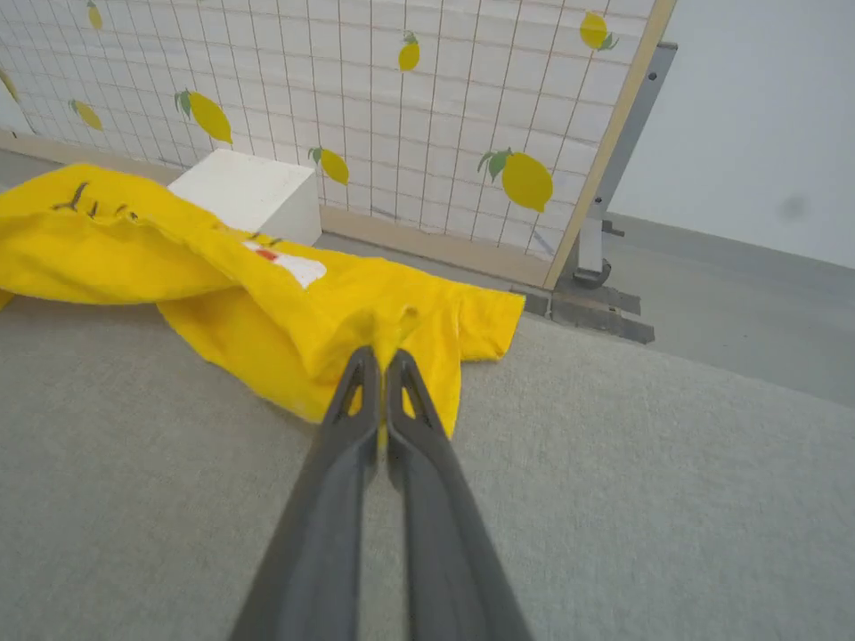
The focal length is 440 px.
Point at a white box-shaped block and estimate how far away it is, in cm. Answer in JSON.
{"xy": [253, 190], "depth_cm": 77.2}
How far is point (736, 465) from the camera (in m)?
0.218
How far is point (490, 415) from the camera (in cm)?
23.3
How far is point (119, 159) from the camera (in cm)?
99.8
